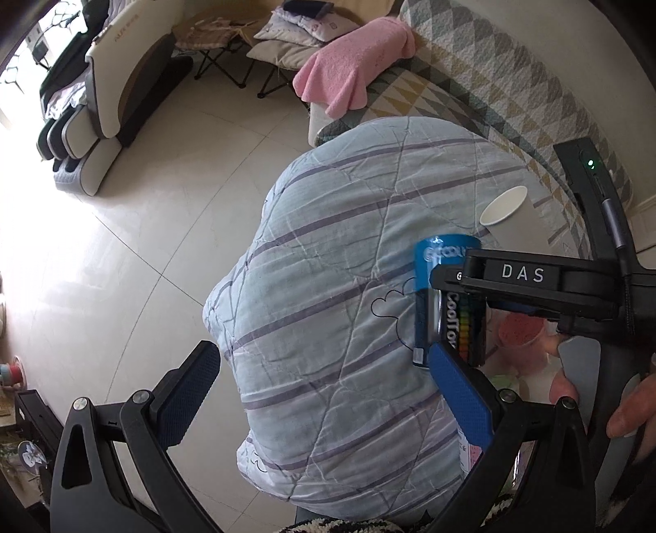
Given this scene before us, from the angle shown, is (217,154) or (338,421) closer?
(338,421)

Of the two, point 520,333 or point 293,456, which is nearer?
point 293,456

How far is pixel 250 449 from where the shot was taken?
25.3 centimetres

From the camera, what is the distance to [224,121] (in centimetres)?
106.5

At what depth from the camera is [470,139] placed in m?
0.286

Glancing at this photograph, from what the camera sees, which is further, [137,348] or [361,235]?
[137,348]

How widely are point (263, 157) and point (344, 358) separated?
1.054 metres

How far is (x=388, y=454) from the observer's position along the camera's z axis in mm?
185

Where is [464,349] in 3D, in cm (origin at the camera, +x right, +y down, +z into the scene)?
(10.4, 5.9, 15.8)

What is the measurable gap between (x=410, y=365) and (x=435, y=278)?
0.089 metres

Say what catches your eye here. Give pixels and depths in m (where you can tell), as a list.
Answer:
- massage chair (99, 94)
- patterned sofa (492, 62)
- tiled floor (144, 246): 0.886 m

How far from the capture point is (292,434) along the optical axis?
7.19 inches

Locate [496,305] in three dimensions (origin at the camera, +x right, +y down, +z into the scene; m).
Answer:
(0.154, 0.031, 0.184)

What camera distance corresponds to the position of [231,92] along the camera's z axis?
3.653 feet

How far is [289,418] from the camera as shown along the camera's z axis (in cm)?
18.6

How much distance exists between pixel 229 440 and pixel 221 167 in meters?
1.135

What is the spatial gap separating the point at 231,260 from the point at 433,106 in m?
1.000

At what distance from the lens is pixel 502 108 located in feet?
2.408
